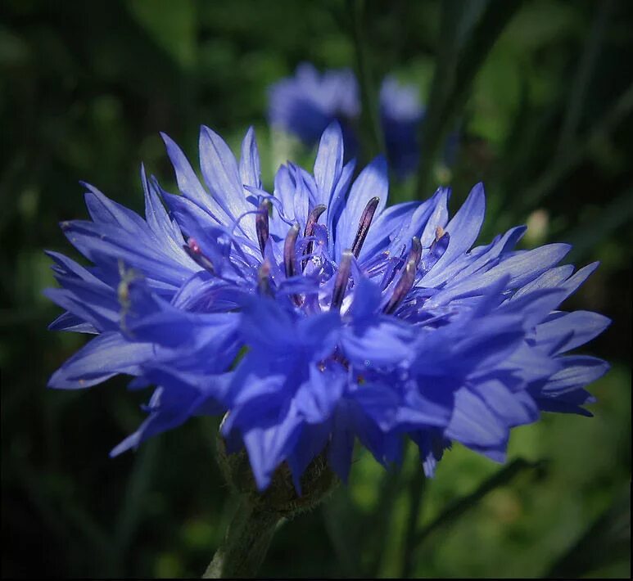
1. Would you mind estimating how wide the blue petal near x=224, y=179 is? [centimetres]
Close to 0.3 cm.
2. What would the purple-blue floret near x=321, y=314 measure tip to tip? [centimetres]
4.2 cm, roughly.
